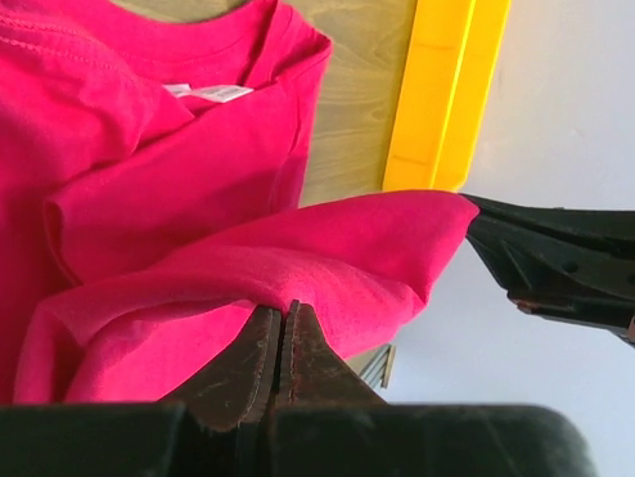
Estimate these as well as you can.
> From where this photo was taken, how far away is the surface at (31, 215) (mm)? No need to be exact. Use a full sentence.
Relative to the camera, the surface at (31, 215) sits at a depth of 185 millimetres.
> How far into the scene is the surface at (399, 175), counting from the camera (mm)? No need to be exact. Use a full sentence.
In camera coordinates, the surface at (399, 175) has a depth of 599 millimetres.
> The surface at (288, 286) or the surface at (505, 262), which one's closer? Use a full sentence.
Of the two, the surface at (505, 262) and the surface at (288, 286), the one nearest the camera is the surface at (288, 286).
> Compare the depth of the surface at (527, 361) and the surface at (26, 98). Which is farther? Use a full sentence.
Between the surface at (527, 361) and the surface at (26, 98), the object deeper in the scene is the surface at (527, 361).
> Quick one: depth of the surface at (219, 147) (mm)? No need to be exact. Use a full sentence.
Seen from the camera, the surface at (219, 147) lies at a depth of 281 millimetres.
